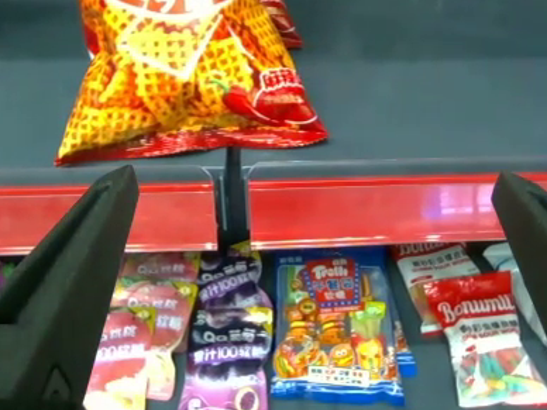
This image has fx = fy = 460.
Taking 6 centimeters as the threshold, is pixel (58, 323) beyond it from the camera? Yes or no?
Yes.

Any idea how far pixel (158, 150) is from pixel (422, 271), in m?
Approximately 0.529 meters.

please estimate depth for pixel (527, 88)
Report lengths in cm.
Approximately 32.9 centimeters.

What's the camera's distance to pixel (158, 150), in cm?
Approximately 26.1 centimeters.

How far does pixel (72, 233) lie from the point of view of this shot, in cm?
Approximately 9.5 centimeters.

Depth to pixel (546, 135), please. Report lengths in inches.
Approximately 11.4 inches.

